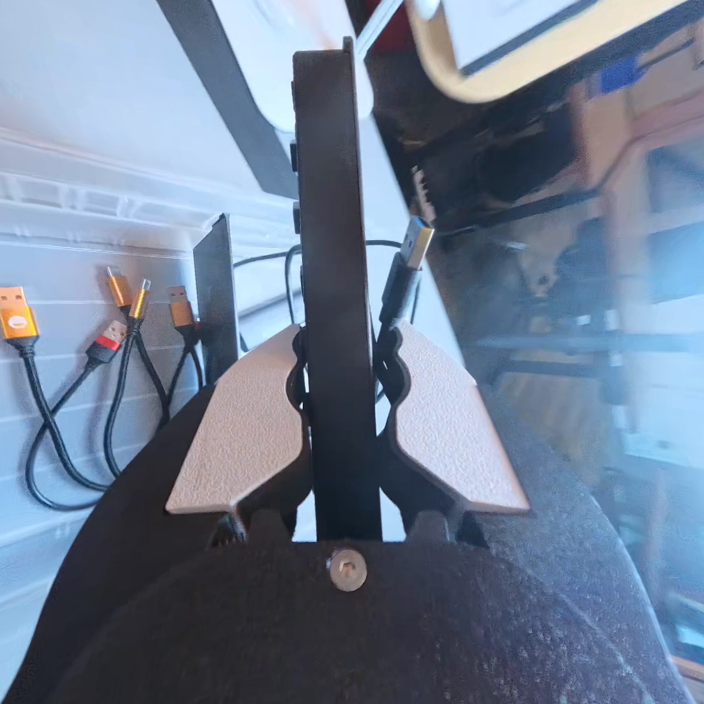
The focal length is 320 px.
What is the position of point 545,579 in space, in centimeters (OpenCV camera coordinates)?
(3.1, 3.7, 5.3)

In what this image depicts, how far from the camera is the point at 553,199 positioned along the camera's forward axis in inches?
59.73

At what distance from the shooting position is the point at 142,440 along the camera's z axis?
0.230m

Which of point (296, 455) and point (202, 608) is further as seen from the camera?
point (296, 455)

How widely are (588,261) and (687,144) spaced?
0.853 meters

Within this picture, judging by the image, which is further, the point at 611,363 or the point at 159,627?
the point at 611,363

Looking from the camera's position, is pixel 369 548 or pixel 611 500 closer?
pixel 369 548

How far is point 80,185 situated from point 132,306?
0.083m

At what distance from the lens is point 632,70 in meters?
1.047

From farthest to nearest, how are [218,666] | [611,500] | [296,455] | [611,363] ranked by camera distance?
1. [611,500]
2. [611,363]
3. [296,455]
4. [218,666]

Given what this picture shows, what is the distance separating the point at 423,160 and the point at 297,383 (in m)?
1.719

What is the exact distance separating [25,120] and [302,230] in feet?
0.752

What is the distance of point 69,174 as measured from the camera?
0.138 m

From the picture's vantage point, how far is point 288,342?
11.3cm

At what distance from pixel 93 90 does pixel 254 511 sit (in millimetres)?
298

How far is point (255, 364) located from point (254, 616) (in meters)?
0.068

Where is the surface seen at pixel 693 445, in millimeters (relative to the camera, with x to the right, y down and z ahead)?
(4274, 1161, 4030)

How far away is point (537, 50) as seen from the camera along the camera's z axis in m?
0.195

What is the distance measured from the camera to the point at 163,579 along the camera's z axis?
0.160 ft

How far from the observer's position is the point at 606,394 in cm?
158.6

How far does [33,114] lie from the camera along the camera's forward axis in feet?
0.622

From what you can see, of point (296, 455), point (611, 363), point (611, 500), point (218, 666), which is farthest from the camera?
point (611, 500)

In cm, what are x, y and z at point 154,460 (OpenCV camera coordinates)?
(-4.5, 2.4, 7.1)
